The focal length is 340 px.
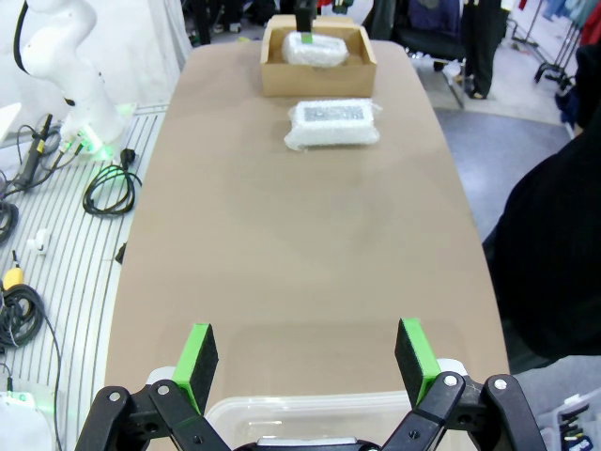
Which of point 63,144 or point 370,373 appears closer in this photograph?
point 370,373

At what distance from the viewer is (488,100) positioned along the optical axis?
219.7 centimetres

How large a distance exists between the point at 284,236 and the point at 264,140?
8.56 inches

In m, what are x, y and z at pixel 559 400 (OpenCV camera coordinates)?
(1.246, 0.806, 1.159)

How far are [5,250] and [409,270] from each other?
972 millimetres

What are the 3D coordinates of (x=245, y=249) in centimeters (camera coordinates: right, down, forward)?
(-8.5, 2.5, 52.3)

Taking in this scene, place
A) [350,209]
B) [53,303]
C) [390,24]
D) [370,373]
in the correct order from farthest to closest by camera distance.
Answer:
[390,24], [53,303], [350,209], [370,373]

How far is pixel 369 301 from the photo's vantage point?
480 mm

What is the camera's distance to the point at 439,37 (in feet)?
6.214

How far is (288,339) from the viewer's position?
1.481 ft

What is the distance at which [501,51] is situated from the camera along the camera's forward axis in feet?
8.823

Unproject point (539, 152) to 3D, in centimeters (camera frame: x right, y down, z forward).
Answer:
(168.4, -57.0, 195.3)

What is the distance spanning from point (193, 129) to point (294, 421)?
0.572 meters

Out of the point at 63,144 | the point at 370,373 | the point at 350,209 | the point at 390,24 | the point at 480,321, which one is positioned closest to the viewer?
the point at 370,373

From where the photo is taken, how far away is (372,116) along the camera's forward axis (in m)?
0.600

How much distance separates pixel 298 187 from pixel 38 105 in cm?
215.8

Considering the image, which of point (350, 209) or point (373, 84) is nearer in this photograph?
point (350, 209)

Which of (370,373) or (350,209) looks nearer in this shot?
(370,373)

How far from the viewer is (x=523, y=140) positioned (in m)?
2.000

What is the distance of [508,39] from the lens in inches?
112.81

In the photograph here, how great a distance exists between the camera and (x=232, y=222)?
0.548 metres

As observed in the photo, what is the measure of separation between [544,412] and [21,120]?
11.490ft

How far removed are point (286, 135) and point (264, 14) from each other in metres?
2.581
